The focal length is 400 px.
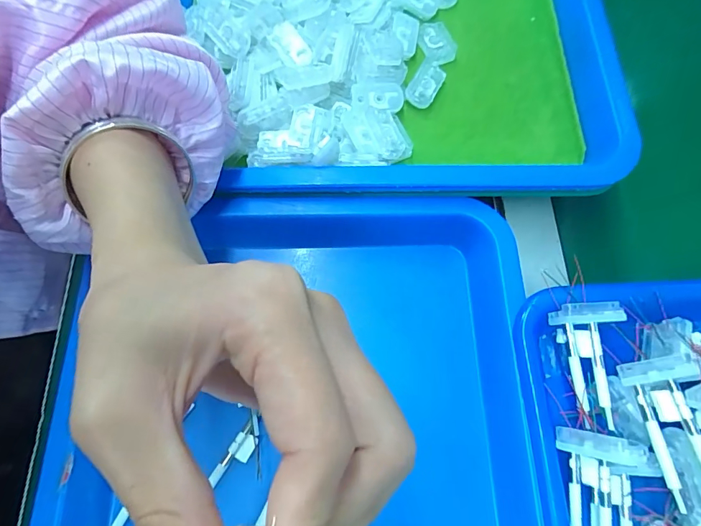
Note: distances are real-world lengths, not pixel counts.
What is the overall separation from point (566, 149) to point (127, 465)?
1.084ft

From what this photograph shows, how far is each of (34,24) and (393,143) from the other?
0.197 m

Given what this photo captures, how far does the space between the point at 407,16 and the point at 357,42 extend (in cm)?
6.9

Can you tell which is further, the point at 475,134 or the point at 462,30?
the point at 462,30

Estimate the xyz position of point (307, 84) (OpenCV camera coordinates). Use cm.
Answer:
(-3.0, -12.5, 27.9)

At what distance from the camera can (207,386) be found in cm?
14.5

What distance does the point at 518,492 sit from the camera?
0.850ft

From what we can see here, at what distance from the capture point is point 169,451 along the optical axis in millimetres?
98

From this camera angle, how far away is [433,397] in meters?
0.282

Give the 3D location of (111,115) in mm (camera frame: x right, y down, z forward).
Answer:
(-109, -68, 183)

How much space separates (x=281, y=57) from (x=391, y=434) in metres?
0.278

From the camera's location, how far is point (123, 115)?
18.6 centimetres

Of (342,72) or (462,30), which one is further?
(462,30)

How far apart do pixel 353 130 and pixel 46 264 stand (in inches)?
8.50

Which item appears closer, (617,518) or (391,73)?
(617,518)

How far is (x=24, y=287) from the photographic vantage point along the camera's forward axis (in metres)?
0.234

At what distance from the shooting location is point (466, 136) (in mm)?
288

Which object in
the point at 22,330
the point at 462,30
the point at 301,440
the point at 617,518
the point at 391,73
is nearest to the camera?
the point at 301,440

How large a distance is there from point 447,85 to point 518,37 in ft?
0.245

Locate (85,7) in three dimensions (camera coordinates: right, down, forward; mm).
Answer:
(-128, -123, 193)

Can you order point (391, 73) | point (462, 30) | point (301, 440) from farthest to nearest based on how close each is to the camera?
point (462, 30) > point (391, 73) > point (301, 440)

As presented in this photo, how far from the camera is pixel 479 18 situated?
1.074ft

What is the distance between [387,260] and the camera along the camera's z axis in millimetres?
275
